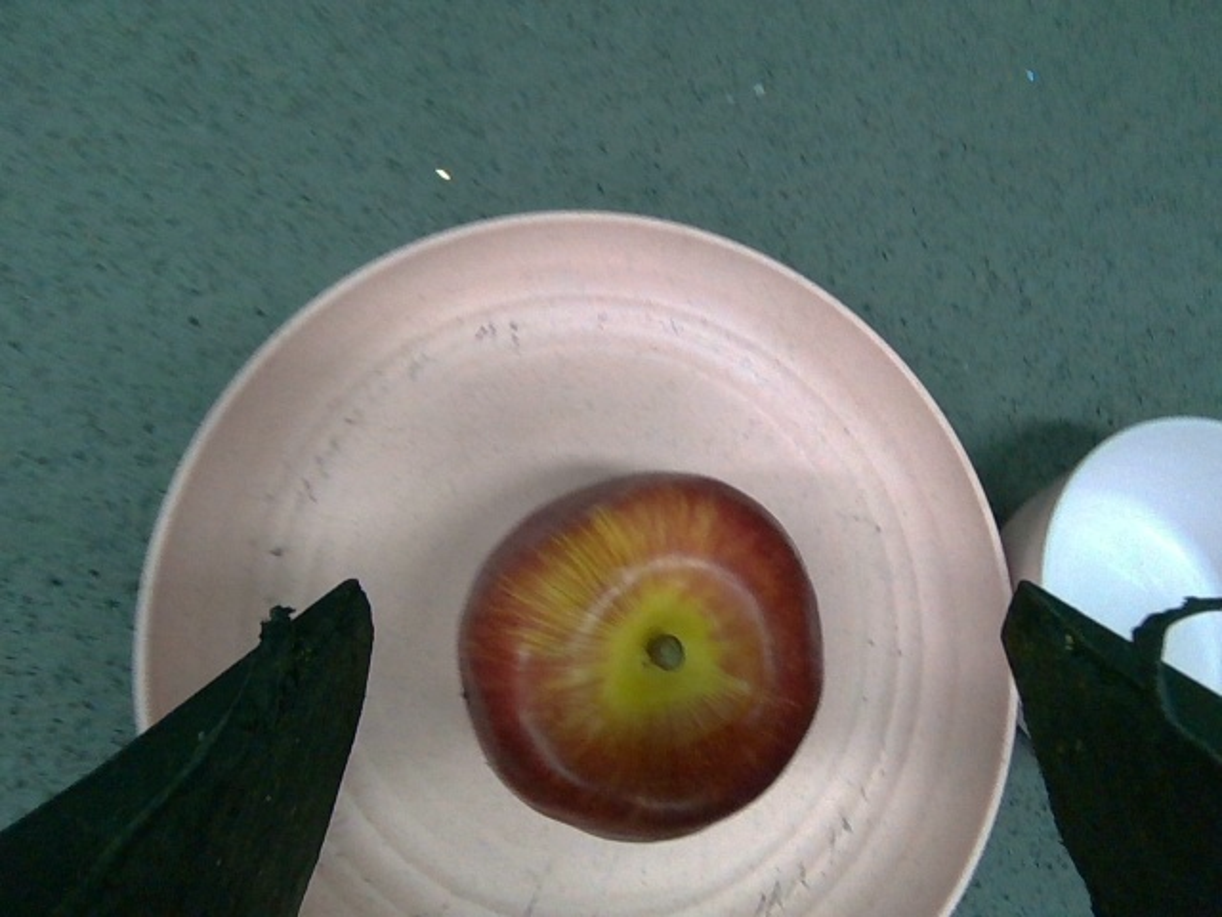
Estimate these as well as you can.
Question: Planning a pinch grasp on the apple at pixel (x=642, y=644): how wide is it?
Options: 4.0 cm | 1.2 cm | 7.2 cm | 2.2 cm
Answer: 7.2 cm

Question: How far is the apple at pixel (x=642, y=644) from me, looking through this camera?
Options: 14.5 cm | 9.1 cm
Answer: 14.5 cm

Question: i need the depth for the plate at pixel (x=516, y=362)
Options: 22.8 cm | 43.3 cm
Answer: 22.8 cm

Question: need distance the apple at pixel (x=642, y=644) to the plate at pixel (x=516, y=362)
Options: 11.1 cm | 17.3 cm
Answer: 11.1 cm

